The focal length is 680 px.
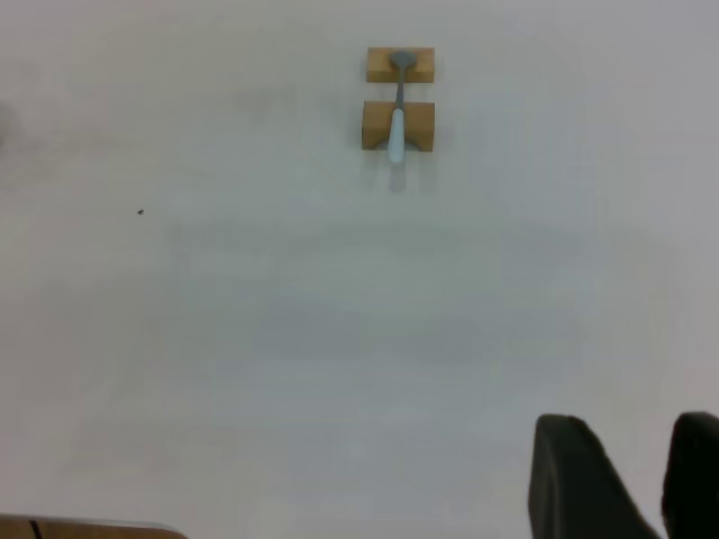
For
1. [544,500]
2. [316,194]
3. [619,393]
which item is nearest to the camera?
[544,500]

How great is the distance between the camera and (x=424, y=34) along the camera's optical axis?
64.6 centimetres

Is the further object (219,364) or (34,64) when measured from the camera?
(34,64)

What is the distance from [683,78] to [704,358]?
269mm

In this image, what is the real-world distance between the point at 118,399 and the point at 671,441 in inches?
14.92

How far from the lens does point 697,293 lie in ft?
1.680

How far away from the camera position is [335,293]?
0.519 meters

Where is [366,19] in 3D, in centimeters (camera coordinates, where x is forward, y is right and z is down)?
(65.7, 1.2, -24.5)

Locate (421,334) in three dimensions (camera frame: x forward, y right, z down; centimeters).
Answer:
(50.2, 5.0, 4.3)

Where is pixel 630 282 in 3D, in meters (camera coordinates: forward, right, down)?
(0.518, 0.208, 0.005)

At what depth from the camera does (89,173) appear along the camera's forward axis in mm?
579

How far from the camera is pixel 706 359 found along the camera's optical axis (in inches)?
19.20

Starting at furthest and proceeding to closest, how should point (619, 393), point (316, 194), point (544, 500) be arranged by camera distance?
point (316, 194), point (619, 393), point (544, 500)

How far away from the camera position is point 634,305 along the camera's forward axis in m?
0.508

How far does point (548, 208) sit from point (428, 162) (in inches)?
4.15

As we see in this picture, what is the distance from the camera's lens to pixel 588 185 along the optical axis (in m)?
0.560

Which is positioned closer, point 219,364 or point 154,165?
point 219,364

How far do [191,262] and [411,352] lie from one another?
0.610ft

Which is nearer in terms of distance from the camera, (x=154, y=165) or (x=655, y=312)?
(x=655, y=312)

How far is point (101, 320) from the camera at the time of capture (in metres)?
0.514

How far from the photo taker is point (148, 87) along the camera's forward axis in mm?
623

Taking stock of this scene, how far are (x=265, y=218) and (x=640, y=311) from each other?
0.295m

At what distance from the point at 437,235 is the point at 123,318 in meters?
0.249
